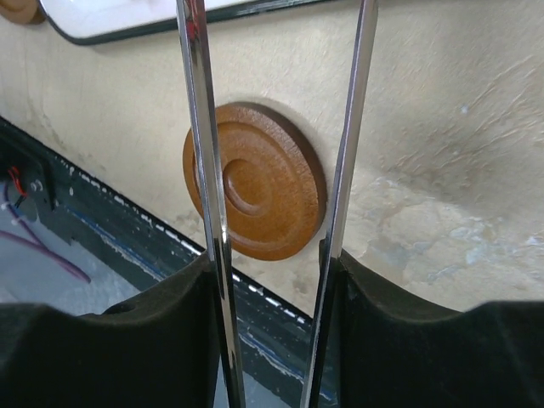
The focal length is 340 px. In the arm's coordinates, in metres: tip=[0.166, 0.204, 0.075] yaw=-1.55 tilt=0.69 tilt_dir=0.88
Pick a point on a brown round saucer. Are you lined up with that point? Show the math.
Brown round saucer: at (273, 172)
Where the gripper would land, going straight down: (333, 193)
Offset right in the image ≈ -0.037 m
Offset up in the image ≈ 0.010 m
Image right, in the arm's axes = (cos(yaw), sin(yaw)) = (cos(-1.55), sin(-1.55)) = (0.021, -1.000)
Image up, in the arm's axes = (-sin(yaw), cos(yaw)) = (1.000, 0.021)
Move = offset right × image right + offset up × image up = -0.037 × (0.021, -1.000) + 0.010 × (1.000, 0.021) = (0.009, 0.037) m
Target = tip + move = (0.166, 0.204) + (0.009, 0.037) = (0.175, 0.241) m
Length of the move = √(0.009² + 0.037²) = 0.038 m
Lined up (within 0.02 m)? 0.038 ≥ 0.02, so no
